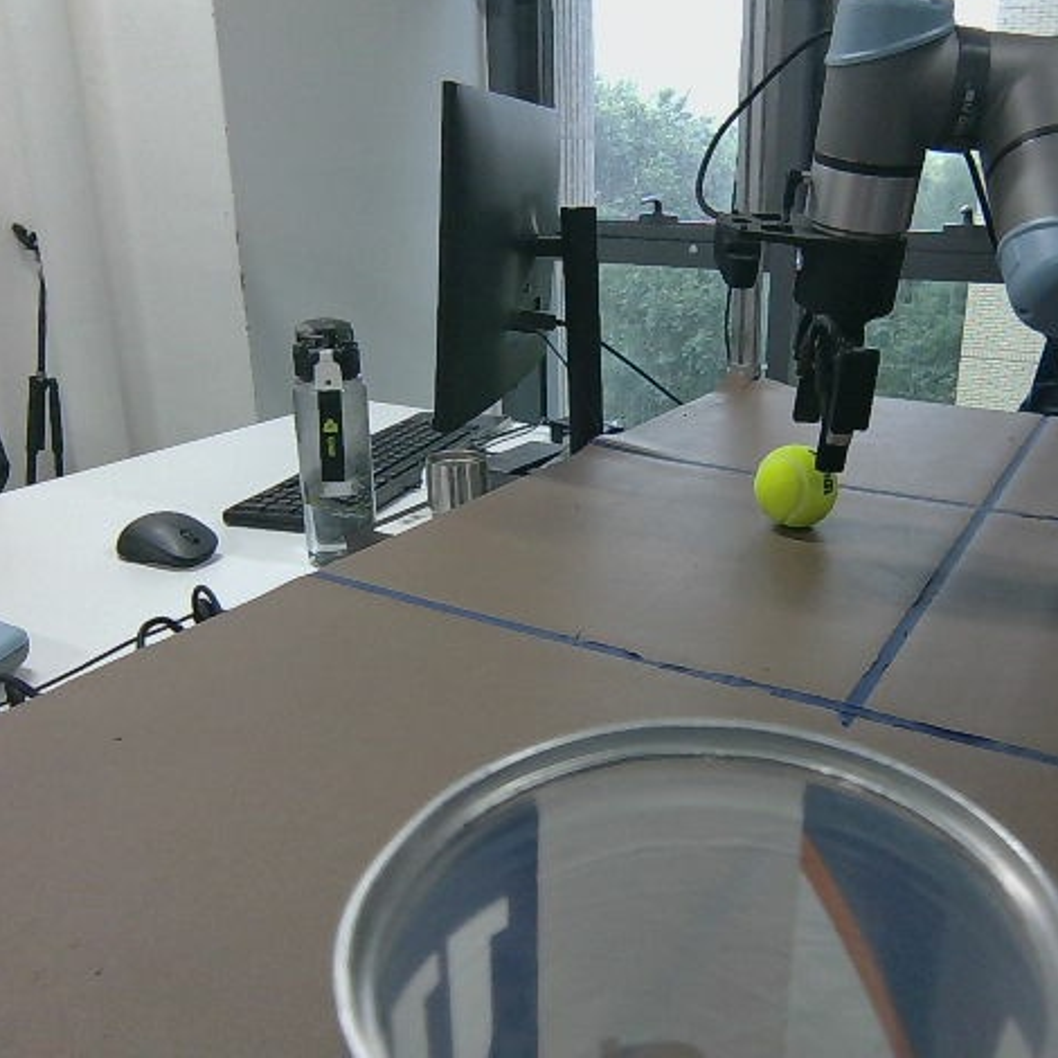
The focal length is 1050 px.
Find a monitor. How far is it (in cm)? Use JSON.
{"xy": [500, 140], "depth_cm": 107.0}
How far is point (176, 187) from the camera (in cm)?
226.9
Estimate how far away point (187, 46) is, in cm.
215.9
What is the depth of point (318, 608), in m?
0.703
